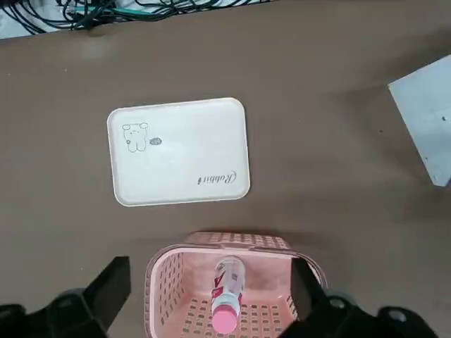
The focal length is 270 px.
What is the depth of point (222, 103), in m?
0.598
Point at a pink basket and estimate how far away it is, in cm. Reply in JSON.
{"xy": [180, 271], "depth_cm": 60.0}
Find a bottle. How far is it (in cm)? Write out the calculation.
Pixel: (229, 276)
Edges: (211, 292), (241, 297)
Size in pixels = √((241 - 211)² + (297 - 292)²) = 30 px
True size ≈ 5.3 cm
Distance from the camera = focal length × true size / size in pixels = 270 × 5.3 / 30 = 47.7 cm
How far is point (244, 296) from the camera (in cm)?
61.6
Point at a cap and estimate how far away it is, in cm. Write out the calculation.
Pixel: (224, 320)
Edges: (211, 319), (237, 319)
Size in pixels = 237 - 211 = 26 px
True size ≈ 3.9 cm
Distance from the camera = focal length × true size / size in pixels = 270 × 3.9 / 26 = 40.5 cm
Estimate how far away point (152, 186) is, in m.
0.623
